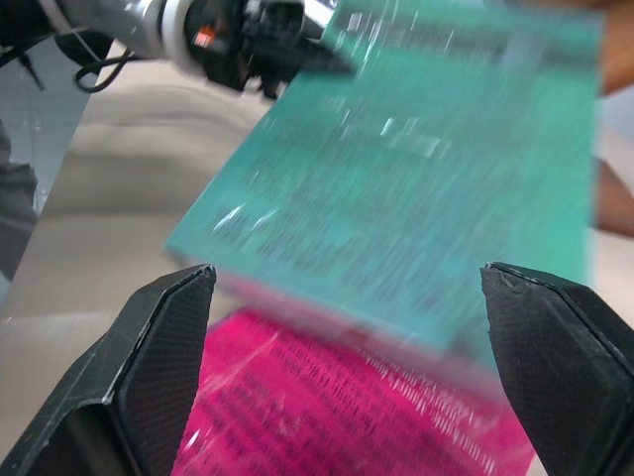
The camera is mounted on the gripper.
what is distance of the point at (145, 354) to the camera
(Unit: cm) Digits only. 6.2
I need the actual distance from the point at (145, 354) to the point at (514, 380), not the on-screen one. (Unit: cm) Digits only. 7.6
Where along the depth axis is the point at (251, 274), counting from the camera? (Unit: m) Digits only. 0.155
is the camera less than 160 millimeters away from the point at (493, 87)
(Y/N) N
